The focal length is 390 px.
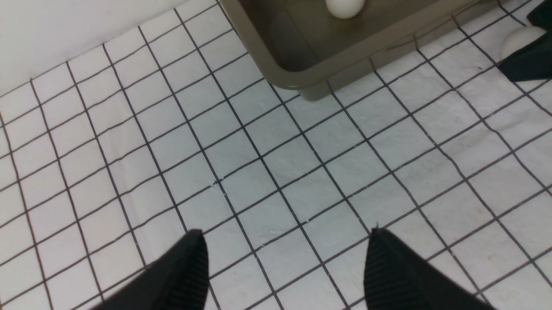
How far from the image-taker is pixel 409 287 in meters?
0.085

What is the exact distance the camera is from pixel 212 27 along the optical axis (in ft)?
1.436

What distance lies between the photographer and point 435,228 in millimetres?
328

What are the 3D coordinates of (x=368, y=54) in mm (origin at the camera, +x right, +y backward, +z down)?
(69, -296, -80)

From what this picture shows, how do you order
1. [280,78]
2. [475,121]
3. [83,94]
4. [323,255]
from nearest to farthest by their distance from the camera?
[280,78] < [323,255] < [475,121] < [83,94]

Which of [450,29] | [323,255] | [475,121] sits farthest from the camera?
[450,29]

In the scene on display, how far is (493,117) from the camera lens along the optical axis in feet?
1.173

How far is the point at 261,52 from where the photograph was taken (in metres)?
0.310

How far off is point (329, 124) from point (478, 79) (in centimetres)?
14.8

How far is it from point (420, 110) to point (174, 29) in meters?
0.283

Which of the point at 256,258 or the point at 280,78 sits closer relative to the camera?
the point at 280,78

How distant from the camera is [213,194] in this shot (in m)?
0.364

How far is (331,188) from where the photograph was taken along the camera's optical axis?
35.1 cm

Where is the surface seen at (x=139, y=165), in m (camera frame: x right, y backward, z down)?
(-0.137, -0.388, 0.005)

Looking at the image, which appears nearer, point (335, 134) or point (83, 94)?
point (335, 134)

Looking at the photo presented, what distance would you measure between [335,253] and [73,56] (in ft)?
1.208

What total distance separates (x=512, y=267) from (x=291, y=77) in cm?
23.0

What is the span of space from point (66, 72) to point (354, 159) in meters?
0.338

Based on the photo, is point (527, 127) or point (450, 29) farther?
point (450, 29)

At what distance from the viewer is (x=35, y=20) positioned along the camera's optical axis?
400 mm

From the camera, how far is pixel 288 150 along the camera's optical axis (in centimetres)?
37.0

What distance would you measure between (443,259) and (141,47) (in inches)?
14.91

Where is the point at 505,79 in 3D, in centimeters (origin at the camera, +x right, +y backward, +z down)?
(21.5, -37.0, -7.6)
